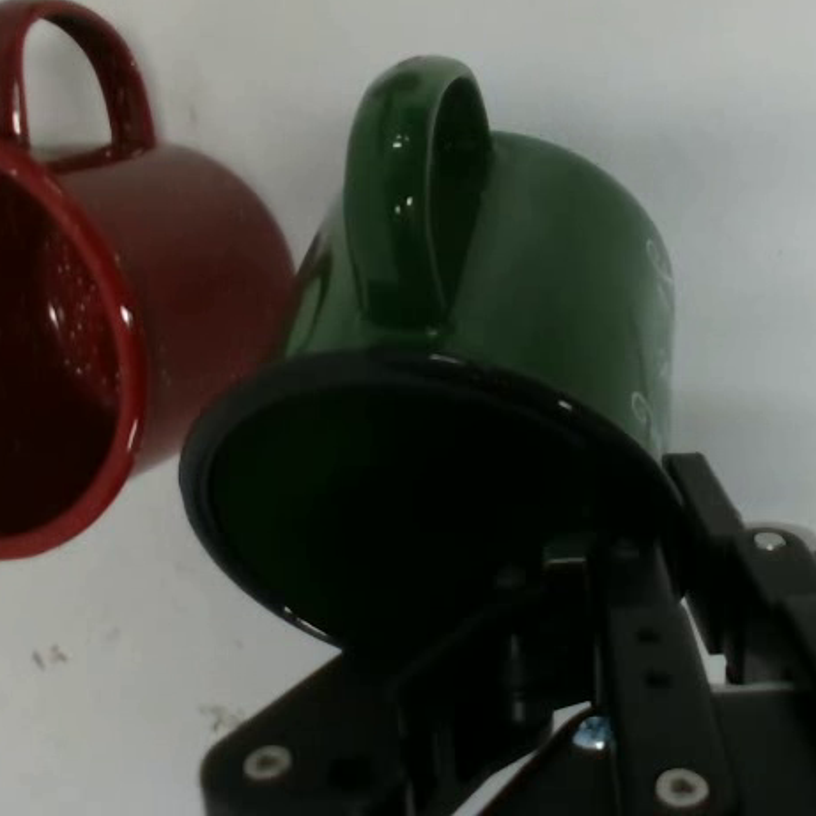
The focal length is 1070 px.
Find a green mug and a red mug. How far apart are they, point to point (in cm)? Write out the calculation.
Green mug: at (489, 324), depth ≈ 15.7 cm
Red mug: at (103, 285), depth ≈ 21.6 cm
Offset across the image ≈ 7.8 cm
Depth offset = 21.6 − 15.7 = 5.9 cm
Total distance = √(offset across the image² + depth offset²) = √(7.8² + 5.9²) = 9.8 cm
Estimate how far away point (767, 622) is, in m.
0.132
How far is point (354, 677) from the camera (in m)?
0.124
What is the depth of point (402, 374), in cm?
14.9
